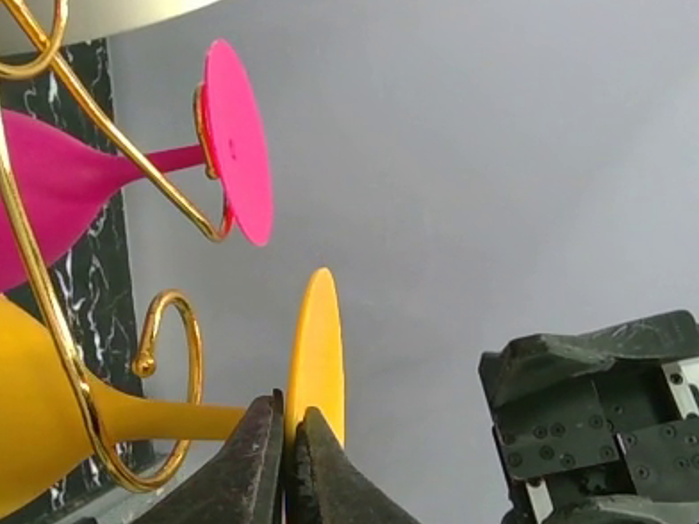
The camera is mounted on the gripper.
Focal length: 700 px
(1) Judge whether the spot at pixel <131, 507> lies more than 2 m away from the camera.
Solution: No.
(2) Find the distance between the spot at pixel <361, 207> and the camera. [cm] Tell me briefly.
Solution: Along the camera's viewing axis, the spot at pixel <361, 207> is 77.5 cm out.
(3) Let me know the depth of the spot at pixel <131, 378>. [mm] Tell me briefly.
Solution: The camera sees the spot at pixel <131, 378> at a depth of 769 mm.
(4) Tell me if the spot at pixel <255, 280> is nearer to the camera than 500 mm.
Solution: No.
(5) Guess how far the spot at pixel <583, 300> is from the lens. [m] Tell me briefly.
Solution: From where the picture was taken, the spot at pixel <583, 300> is about 0.715 m away.
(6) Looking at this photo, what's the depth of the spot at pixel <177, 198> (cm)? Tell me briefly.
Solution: The distance from the camera to the spot at pixel <177, 198> is 21.7 cm.
